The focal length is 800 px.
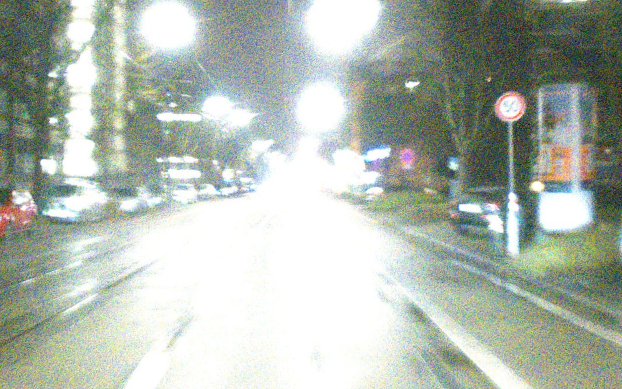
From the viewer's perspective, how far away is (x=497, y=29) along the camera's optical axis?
17576 mm

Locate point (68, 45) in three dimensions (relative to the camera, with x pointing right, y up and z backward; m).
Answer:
(-9.95, 5.81, -32.85)

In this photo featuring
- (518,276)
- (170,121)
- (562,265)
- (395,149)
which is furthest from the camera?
(170,121)

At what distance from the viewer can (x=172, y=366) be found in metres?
6.88

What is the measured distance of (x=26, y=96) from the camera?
29.3m

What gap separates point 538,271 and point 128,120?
115 ft

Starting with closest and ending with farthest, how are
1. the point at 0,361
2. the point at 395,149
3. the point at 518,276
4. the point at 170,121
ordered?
the point at 0,361 < the point at 518,276 < the point at 395,149 < the point at 170,121

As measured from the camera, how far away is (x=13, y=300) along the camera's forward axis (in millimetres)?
10369

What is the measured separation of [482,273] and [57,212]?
69.6 feet

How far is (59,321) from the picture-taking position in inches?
341

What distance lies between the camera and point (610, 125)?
16.6 m

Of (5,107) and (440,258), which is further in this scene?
(5,107)

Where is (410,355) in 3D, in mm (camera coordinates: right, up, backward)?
(904, -1396, -7319)

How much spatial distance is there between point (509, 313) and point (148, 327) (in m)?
4.38

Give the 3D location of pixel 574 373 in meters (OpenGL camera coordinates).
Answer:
(2.21, -1.43, -6.76)

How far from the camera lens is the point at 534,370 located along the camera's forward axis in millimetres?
6844

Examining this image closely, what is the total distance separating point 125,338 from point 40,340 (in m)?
0.81

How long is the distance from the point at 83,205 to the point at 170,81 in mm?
17760

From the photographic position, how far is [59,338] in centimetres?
777

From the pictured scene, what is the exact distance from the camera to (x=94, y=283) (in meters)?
12.3

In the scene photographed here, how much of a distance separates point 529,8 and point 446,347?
432 inches

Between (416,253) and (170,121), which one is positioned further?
(170,121)

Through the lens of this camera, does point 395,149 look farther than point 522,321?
Yes
